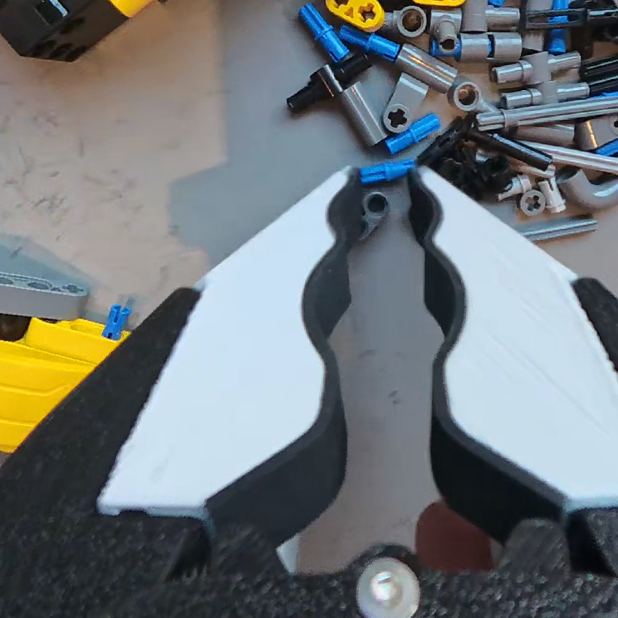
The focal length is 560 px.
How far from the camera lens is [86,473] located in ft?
0.242

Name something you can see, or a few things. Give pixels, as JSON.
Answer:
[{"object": "grey connector", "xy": [373, 204]}]

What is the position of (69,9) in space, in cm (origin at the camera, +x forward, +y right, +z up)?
(12.0, -5.0, 6.4)

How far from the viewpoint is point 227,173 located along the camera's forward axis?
0.508 ft

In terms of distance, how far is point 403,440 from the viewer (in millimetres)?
184

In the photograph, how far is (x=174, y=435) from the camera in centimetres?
7.7

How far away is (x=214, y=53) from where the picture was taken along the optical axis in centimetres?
14.4

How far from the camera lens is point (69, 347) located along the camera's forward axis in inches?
6.44

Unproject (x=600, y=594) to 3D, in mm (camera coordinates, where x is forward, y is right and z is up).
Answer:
(52, 27, -26)

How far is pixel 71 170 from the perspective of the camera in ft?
0.513

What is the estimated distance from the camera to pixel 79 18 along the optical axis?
123mm
